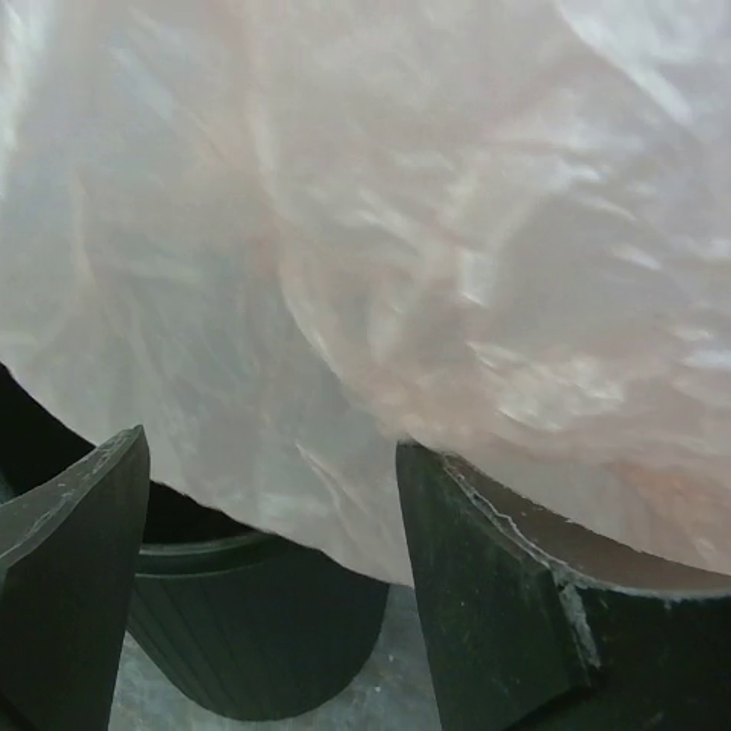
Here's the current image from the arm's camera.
(1) Toward the bag located at (430, 229): does the bin located at (245, 611) go closer to the camera or farther from the camera?
Solution: closer
(2) left or right: which way does the bag located at (430, 229) go to reach the bin located at (245, 611)?
Solution: left
(3) Compared to the bin located at (245, 611), which way vertically is the bag located at (430, 229) in the image, down or up?
Solution: up
